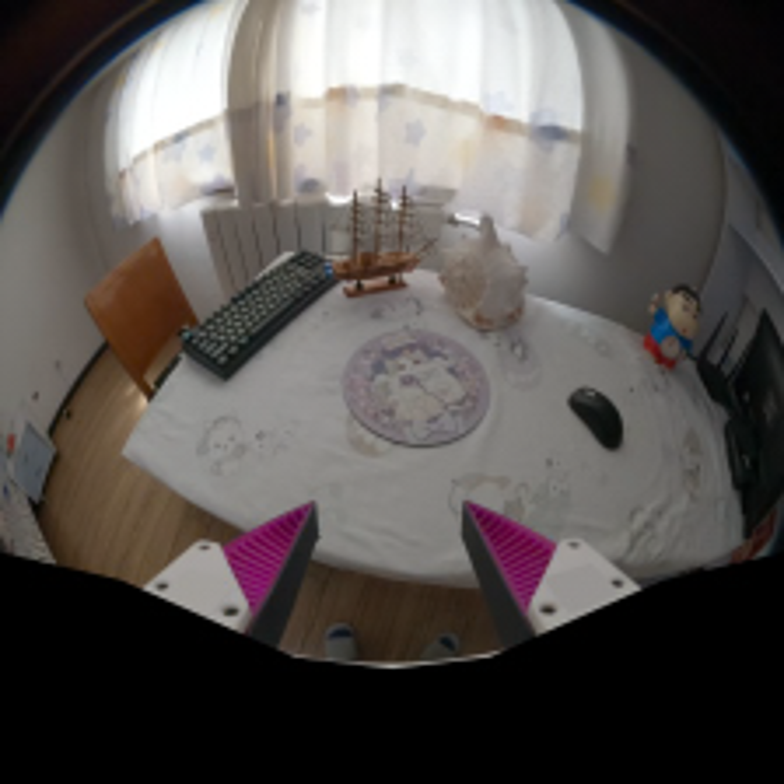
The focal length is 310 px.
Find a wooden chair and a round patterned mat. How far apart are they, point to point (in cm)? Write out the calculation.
Wooden chair: pixel (145, 309), depth ≈ 70.5 cm
Round patterned mat: pixel (414, 383), depth ≈ 45.8 cm
Gap across the image ≈ 85.9 cm
Depth gap = 70.5 − 45.8 = 24.7 cm
Straight-line distance = √(gap across the image² + depth gap²) = √(85.9² + 24.7²) = 89.4 cm
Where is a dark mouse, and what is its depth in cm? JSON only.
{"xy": [596, 418], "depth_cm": 41.1}
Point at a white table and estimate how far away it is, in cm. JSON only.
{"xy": [316, 474], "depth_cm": 36.1}
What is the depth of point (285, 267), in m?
0.583
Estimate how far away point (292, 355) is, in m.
0.481
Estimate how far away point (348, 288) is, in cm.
59.3
